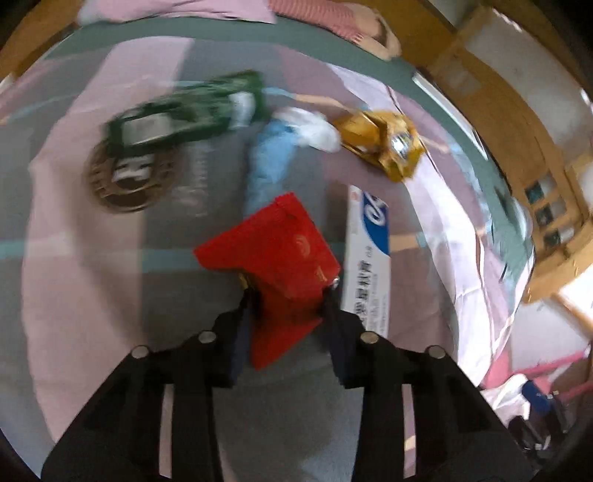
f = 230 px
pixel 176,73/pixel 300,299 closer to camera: Pixel 300,299
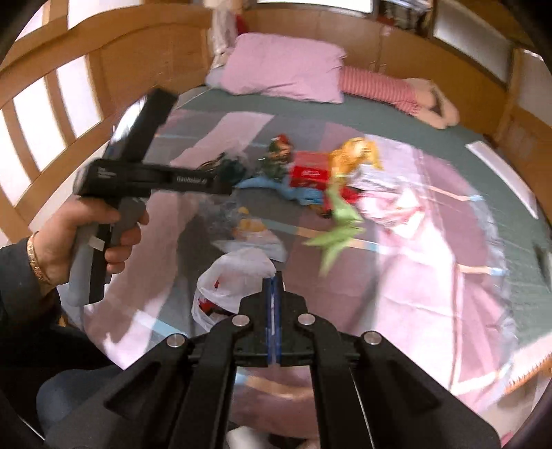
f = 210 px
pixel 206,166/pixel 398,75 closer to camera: Pixel 206,166
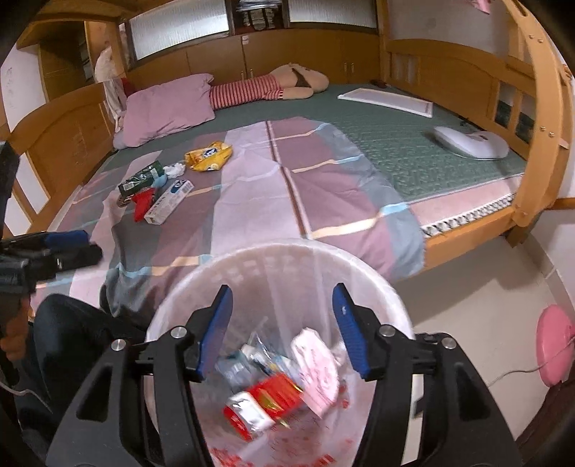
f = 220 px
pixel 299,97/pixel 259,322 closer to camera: Pixel 259,322
